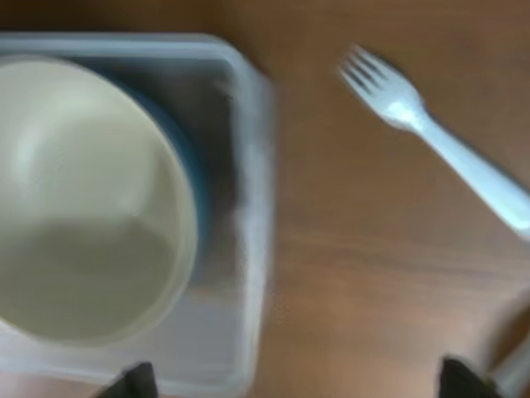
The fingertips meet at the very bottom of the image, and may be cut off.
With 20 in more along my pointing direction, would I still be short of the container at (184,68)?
No
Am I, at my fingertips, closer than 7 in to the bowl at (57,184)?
No
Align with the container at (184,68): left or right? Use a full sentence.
The side of the gripper that the container at (184,68) is on is the left.
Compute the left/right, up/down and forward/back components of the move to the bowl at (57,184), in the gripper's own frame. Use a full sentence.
The fingertips will meet the bowl at (57,184) after a gripper-frame move of 7.0 in left, 2.0 in down and 10.1 in forward.
